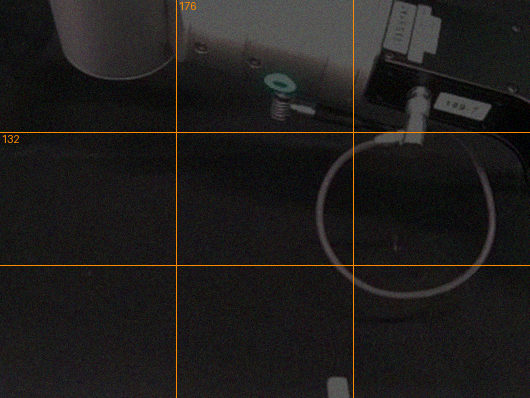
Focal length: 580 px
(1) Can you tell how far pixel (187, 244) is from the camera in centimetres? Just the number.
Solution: 30.8
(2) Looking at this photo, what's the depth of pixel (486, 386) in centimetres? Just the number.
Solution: 25.5
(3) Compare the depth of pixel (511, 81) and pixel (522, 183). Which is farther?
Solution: pixel (522, 183)
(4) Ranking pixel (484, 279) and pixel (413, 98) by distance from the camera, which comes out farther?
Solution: pixel (484, 279)
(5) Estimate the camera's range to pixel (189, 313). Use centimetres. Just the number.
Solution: 27.0
